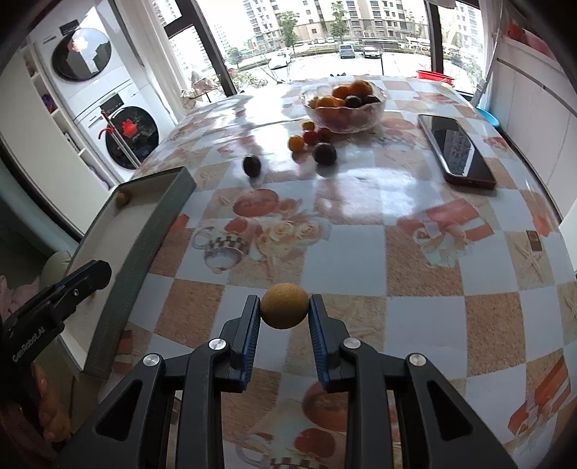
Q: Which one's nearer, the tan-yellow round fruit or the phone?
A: the tan-yellow round fruit
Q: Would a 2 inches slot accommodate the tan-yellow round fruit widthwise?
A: yes
